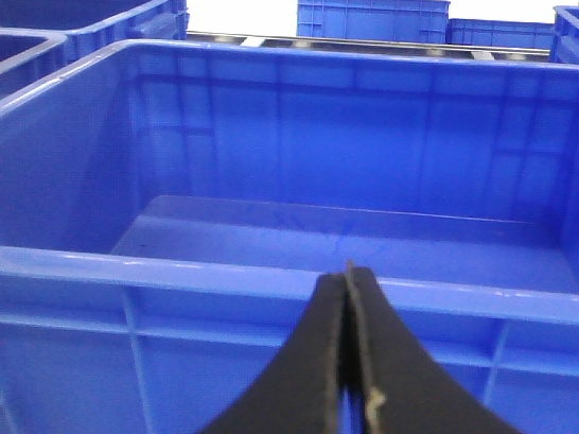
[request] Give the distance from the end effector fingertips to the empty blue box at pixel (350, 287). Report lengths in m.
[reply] approx 0.016 metres
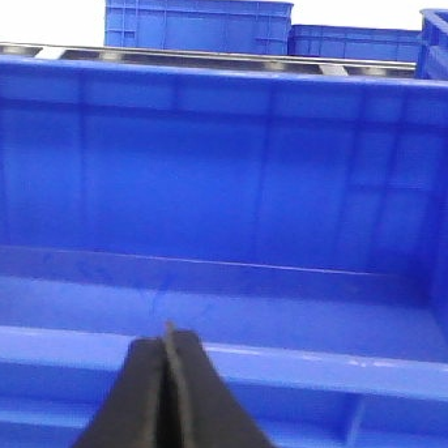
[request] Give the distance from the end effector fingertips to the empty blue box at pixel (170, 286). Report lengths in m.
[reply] approx 0.380 metres
